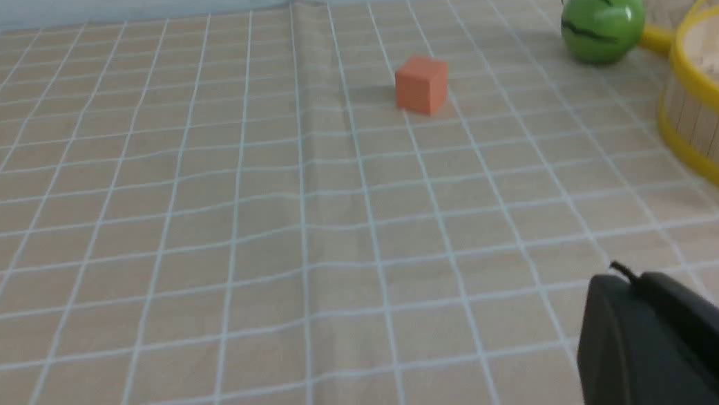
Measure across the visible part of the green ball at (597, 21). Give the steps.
Actual size: about 7.4 cm
Endpoints: (561, 21), (644, 21)
Size in pixels = 644 - 561 = 83 px
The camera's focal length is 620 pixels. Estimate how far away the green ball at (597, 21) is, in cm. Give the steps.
Distance from the camera = focal length * actual size / size in pixels = 620 * 7.4 / 83 = 55.3 cm
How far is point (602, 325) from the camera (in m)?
0.10
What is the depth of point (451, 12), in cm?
73.4
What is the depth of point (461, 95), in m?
0.58
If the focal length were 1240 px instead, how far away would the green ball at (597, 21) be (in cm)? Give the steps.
Distance from the camera = focal length * actual size / size in pixels = 1240 * 7.4 / 83 = 110.6 cm
